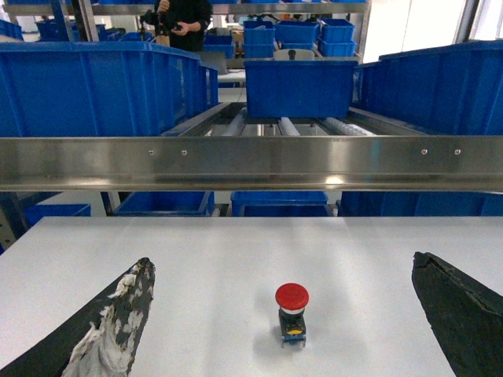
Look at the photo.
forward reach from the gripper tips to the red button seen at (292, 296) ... 17.9 cm
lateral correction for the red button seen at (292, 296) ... right
